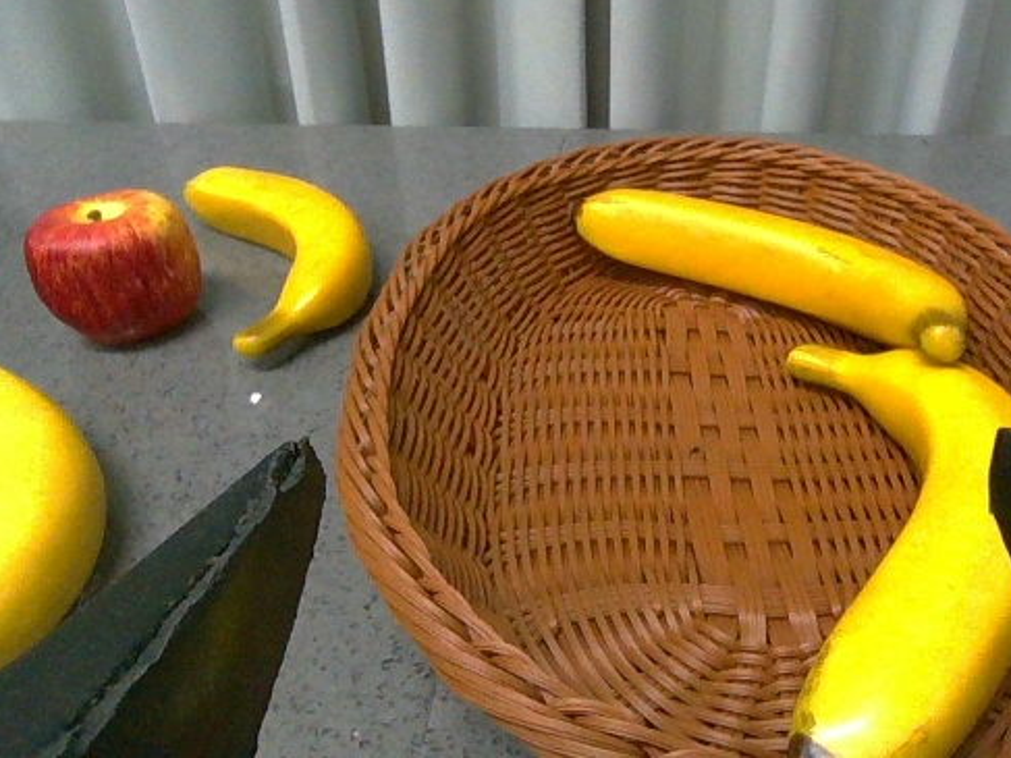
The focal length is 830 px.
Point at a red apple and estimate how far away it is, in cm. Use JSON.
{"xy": [113, 258], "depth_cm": 36.0}
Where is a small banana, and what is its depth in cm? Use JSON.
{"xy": [808, 268], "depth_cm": 36.2}
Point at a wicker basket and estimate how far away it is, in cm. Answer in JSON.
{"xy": [619, 528], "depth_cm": 28.1}
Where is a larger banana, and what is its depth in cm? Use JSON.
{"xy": [916, 659], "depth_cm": 19.5}
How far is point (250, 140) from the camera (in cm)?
62.4
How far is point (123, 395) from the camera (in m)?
0.360
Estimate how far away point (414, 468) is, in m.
0.264
